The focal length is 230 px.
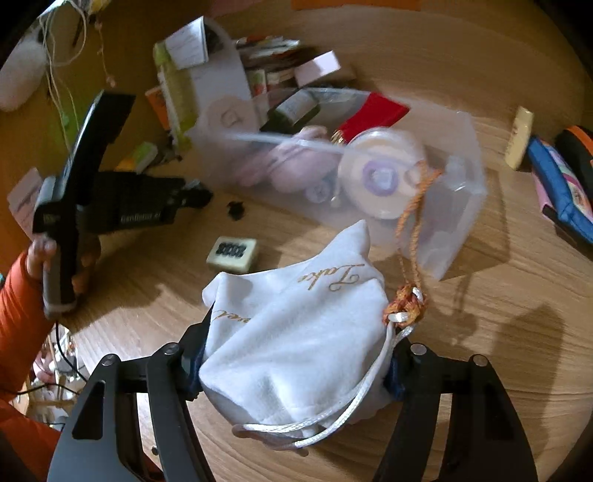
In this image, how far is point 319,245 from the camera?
0.556 ft

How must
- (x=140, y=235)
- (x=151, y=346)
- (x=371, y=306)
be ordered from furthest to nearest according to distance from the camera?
(x=140, y=235), (x=151, y=346), (x=371, y=306)

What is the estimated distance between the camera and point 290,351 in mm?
76

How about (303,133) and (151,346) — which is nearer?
(151,346)

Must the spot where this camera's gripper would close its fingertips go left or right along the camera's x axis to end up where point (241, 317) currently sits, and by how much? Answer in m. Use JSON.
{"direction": "left", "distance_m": 0.023}

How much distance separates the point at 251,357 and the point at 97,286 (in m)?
0.218

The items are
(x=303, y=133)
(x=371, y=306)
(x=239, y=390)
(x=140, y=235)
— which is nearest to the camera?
(x=239, y=390)

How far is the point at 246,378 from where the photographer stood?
67mm

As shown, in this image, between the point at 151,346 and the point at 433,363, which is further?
the point at 151,346

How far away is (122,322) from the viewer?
145mm

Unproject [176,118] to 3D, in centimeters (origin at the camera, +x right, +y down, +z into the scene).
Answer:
(-19.7, -21.7, 30.9)

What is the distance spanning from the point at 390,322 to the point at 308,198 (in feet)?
0.369

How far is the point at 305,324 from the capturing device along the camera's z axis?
0.281 feet

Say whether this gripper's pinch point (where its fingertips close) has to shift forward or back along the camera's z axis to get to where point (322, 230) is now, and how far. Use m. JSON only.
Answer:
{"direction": "forward", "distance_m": 0.050}

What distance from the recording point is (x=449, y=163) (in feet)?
0.658

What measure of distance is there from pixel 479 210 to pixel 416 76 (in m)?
0.296

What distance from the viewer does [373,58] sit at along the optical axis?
245 mm

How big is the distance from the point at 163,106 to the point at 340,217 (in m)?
0.417

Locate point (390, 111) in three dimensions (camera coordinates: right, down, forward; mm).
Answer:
(86, -118, 162)

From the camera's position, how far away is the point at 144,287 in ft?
0.545

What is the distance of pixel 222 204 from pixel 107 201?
12.0 cm

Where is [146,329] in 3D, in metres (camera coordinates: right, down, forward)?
(-0.111, 0.063, 0.140)

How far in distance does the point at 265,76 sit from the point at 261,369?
33.9 cm

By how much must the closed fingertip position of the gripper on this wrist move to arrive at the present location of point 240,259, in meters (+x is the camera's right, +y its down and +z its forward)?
(-0.036, -0.027, 0.022)

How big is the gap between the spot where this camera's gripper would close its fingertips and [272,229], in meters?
0.078

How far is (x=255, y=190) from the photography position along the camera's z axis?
0.204 m
